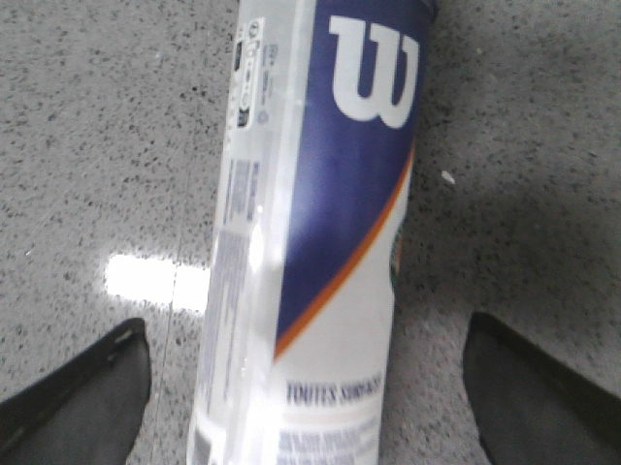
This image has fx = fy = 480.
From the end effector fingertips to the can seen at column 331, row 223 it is 2 in.
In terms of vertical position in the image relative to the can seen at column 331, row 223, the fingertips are further down.
